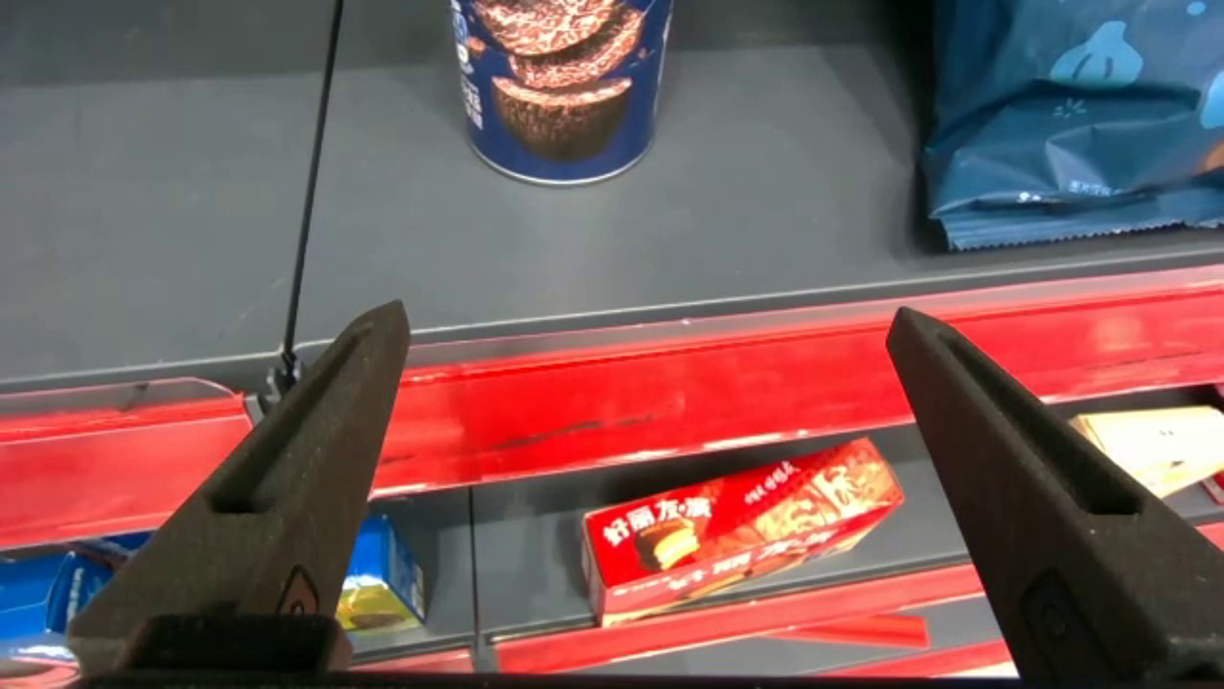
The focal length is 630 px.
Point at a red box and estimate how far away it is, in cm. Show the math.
Pixel: (744, 527)
Edge pixels: (598, 570), (899, 486)
Apparent size = sqrt((899 - 598)**2 + (570 - 486)**2) = 313 px
Real size ~ 23.8 cm
Depth = focal length * real size / apparent size = 630 * 23.8 / 313 = 47.9 cm
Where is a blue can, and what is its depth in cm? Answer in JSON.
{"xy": [561, 69], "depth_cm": 18.5}
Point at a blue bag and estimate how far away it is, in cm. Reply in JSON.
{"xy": [1071, 115], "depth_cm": 17.8}
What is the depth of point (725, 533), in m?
0.453
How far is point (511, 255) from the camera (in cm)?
19.6
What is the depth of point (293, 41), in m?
0.254
